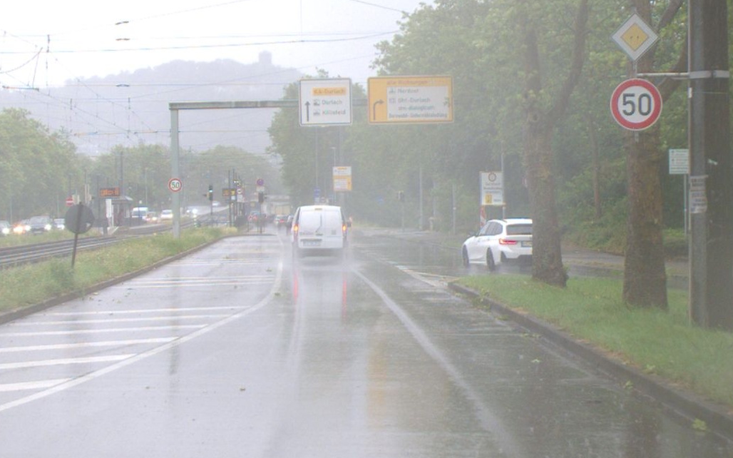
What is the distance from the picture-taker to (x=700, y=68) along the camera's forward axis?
3039 centimetres

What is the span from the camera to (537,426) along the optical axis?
28.2 m

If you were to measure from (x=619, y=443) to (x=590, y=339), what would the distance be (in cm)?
128

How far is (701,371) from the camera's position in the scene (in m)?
20.3

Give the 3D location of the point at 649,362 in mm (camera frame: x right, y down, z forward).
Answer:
(2629, 1240, 22731)

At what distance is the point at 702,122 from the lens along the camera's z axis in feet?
91.7

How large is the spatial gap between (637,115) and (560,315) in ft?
17.1

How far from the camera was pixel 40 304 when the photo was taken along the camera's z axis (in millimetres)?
35735

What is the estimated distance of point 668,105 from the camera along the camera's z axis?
28079 mm

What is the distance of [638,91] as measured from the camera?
28.1 m

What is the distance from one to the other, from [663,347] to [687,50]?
575cm

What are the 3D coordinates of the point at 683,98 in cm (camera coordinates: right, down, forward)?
(362, -148, 2795)

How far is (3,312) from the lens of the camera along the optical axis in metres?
32.1

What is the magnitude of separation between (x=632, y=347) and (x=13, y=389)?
22.6 feet

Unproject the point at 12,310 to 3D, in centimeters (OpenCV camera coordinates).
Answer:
(-470, 107, 3247)

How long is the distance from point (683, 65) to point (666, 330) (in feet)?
10.9

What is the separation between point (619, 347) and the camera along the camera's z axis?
92.5ft

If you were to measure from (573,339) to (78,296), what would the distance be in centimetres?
1314
